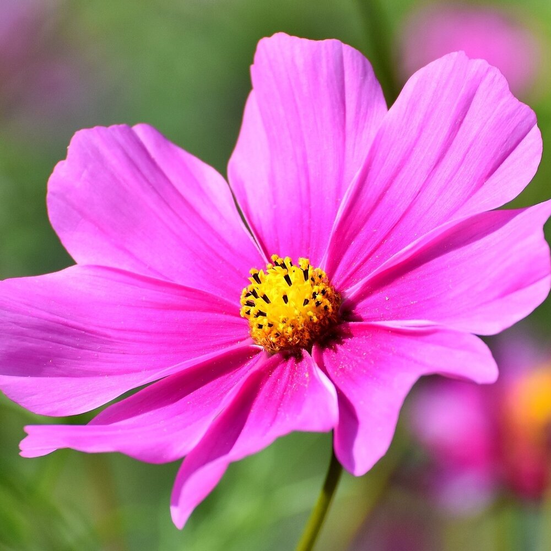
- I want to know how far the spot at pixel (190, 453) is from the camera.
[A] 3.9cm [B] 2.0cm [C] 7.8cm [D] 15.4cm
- D
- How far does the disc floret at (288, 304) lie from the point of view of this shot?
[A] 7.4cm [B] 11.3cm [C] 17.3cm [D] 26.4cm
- C
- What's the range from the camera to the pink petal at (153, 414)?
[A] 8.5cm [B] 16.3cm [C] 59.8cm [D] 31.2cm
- B
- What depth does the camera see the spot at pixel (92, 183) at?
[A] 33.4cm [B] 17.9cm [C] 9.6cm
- B
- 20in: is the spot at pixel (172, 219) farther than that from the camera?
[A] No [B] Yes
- A
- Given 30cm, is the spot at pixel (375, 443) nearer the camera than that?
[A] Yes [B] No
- A
